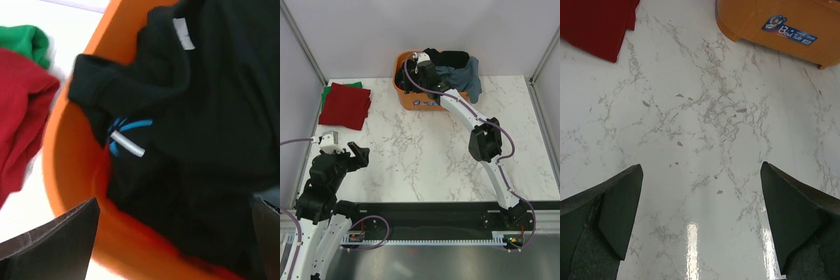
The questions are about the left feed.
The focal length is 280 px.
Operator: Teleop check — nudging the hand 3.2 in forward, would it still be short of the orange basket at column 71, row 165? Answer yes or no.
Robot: no
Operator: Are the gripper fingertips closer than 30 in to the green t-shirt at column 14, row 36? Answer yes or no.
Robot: yes
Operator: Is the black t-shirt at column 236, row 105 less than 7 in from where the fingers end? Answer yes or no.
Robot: yes
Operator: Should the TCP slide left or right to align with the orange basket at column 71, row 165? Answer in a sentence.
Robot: To reach the orange basket at column 71, row 165, the hand has to go left.
